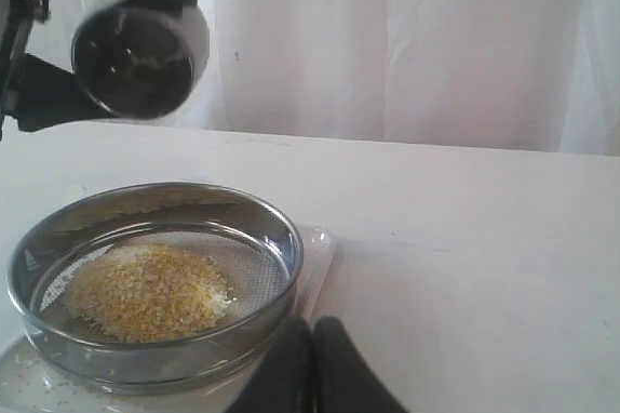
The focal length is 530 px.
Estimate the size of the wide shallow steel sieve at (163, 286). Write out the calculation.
True span: about 18.1 cm
Opposite edges: (14, 303), (300, 272)
Span in the image = sqrt((300 - 14)^2 + (303 - 272)^2) = 288 px
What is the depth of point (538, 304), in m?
0.414
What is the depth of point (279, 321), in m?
0.365
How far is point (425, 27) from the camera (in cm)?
68.2
